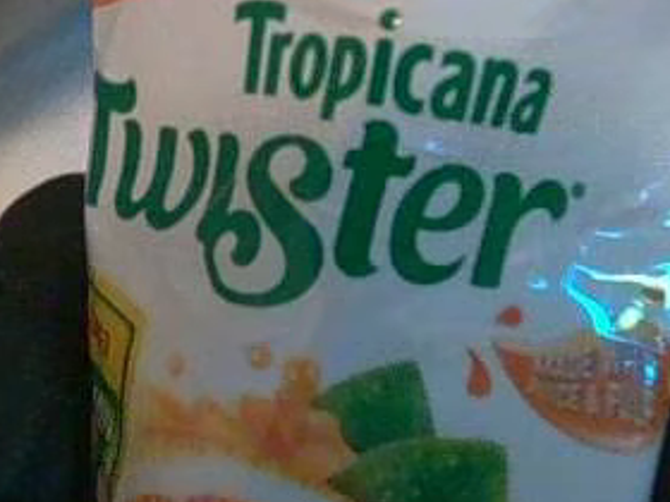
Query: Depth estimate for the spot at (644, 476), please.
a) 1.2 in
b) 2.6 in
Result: b
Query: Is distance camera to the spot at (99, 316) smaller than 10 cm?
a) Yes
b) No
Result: a
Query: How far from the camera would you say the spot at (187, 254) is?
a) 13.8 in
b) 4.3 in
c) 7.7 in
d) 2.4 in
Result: d
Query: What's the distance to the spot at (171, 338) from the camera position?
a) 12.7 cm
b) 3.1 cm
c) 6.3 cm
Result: c
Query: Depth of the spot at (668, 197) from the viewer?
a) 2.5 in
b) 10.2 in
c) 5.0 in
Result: a
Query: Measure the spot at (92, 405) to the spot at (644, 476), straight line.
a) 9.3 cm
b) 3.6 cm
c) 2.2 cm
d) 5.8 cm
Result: b
